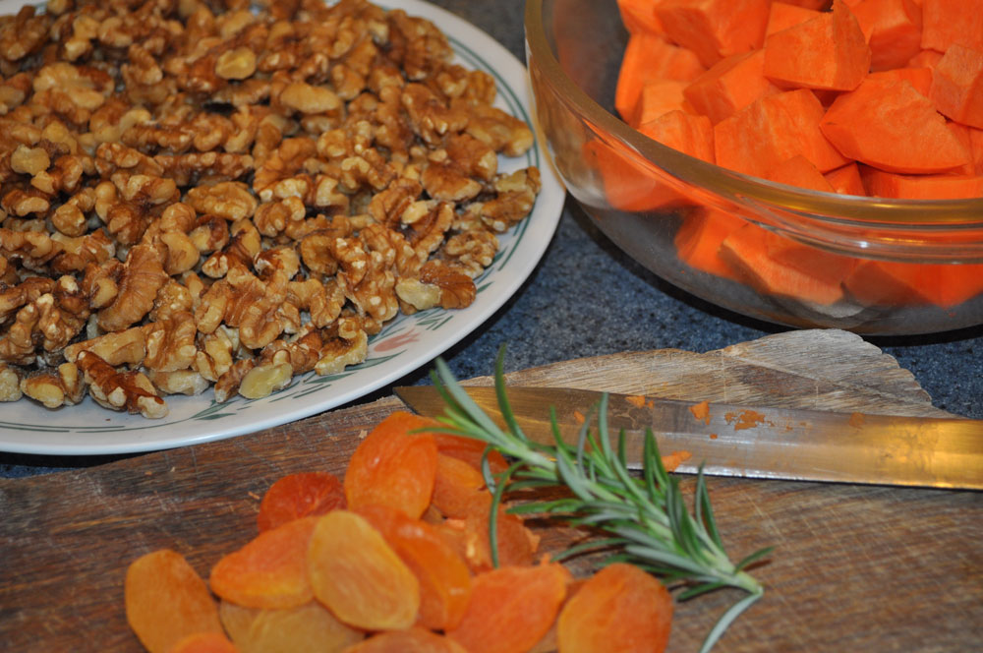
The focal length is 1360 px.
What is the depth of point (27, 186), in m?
0.529
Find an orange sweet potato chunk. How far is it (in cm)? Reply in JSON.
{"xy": [893, 130], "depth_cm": 46.8}
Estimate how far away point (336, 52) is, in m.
0.600
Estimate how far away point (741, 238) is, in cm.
46.3
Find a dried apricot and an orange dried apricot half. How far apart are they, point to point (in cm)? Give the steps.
Dried apricot: at (427, 565), depth ≈ 38.3 cm
Orange dried apricot half: at (361, 574), depth ≈ 37.6 cm
Offset in the image plane ≈ 1.8 cm
Depth offset = 38.3 − 37.6 = 0.7 cm
Straight-line distance = √(offset in the image plane² + depth offset²) = √(1.8² + 0.7²) = 1.9 cm
